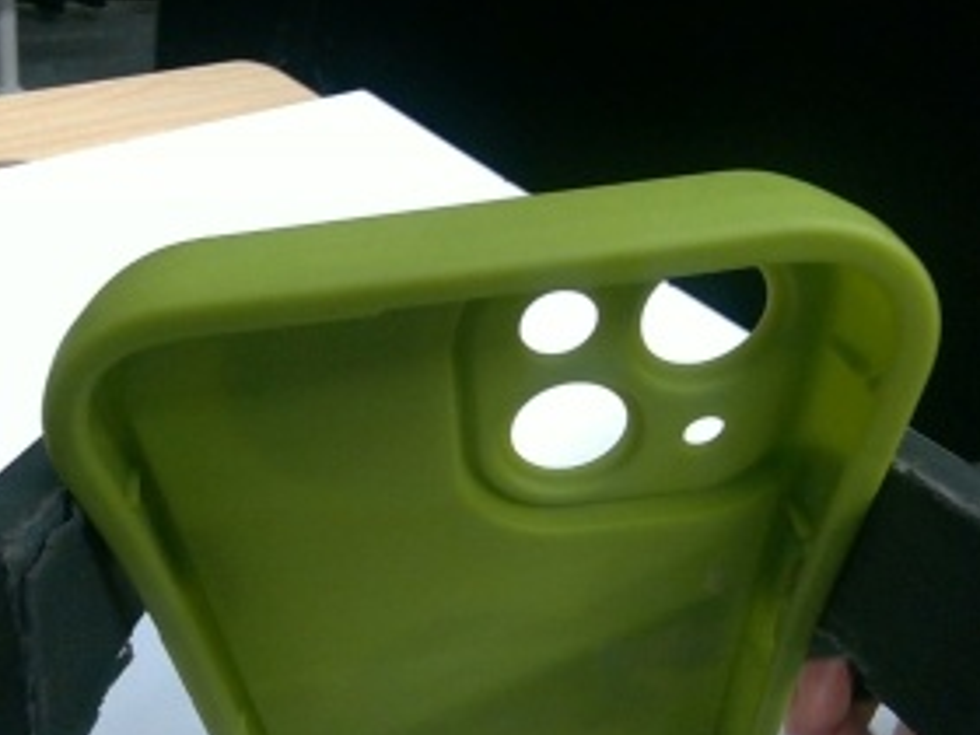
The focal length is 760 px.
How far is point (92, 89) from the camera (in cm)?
46.7
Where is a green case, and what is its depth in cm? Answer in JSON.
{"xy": [470, 624], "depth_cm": 8.7}
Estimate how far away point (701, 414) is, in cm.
7.5
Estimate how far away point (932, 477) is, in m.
0.069
